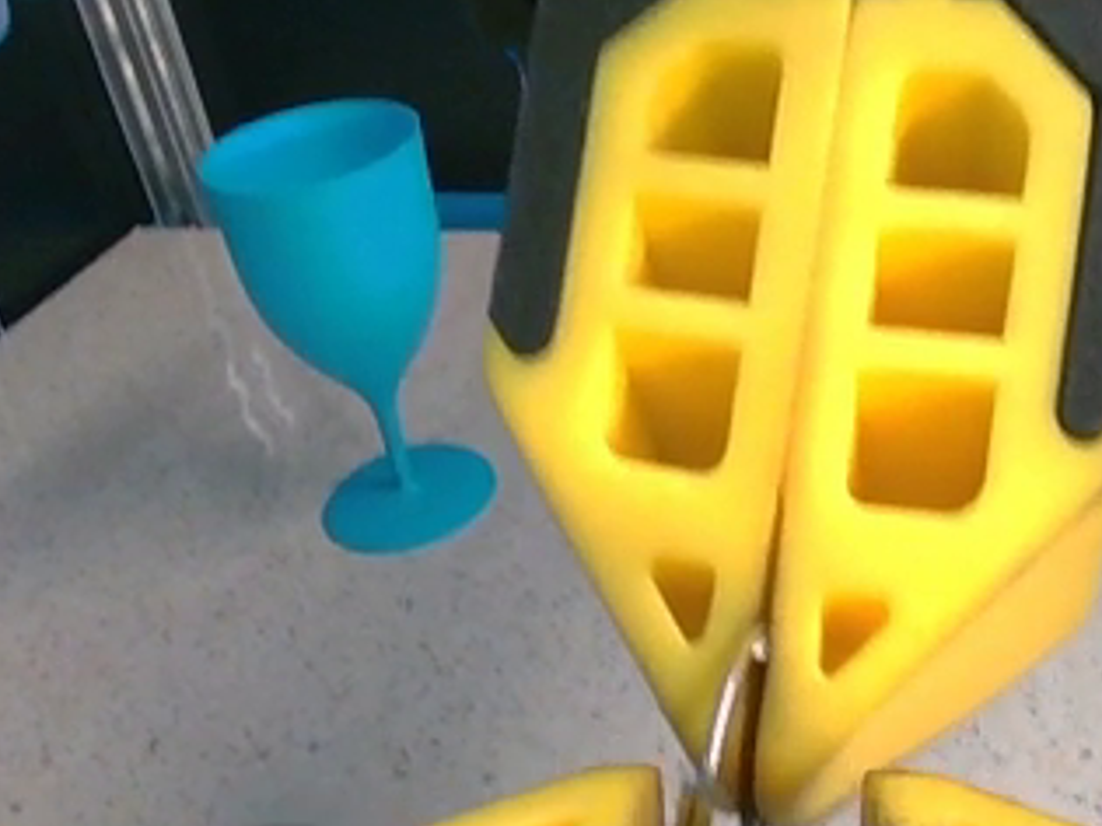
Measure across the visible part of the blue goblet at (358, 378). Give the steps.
True size ≈ 18.5 cm
Opposite edges: (301, 107), (395, 552)
Size in the image = sqrt((395 - 301)^2 + (552 - 107)^2) = 455 px
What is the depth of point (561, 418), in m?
0.104
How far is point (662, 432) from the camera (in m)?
0.112
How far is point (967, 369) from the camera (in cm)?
9.8
